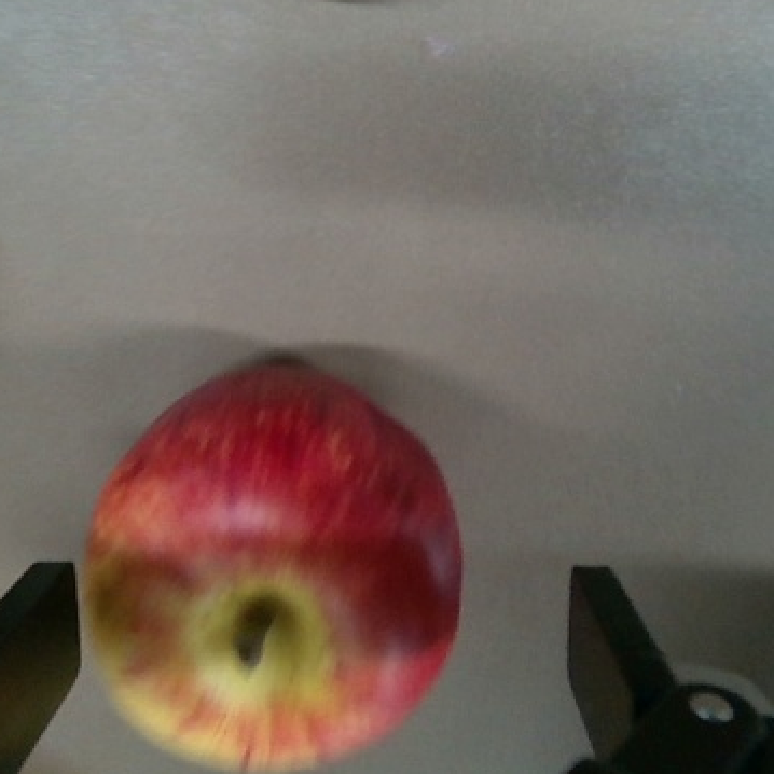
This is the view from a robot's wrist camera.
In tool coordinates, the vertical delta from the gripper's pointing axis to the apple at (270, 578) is 2 centimetres up.
